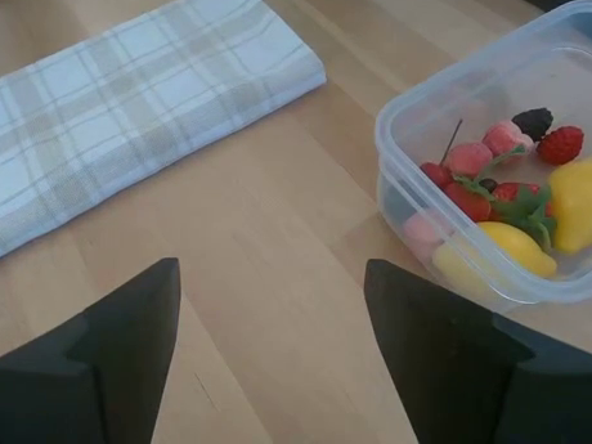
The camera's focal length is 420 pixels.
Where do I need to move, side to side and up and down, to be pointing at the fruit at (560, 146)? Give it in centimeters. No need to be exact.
Aiming the tool tip at the fruit at (560, 146) without moving forward requires 20 centimeters to the right and 0 centimeters up.
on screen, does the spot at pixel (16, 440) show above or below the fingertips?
In the image, the spot at pixel (16, 440) is below the fingertips.
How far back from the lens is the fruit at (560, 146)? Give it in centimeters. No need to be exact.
Looking through the camera, the fruit at (560, 146) is about 27 centimeters away.
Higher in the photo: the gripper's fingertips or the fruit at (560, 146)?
The fruit at (560, 146) is higher in the photo.
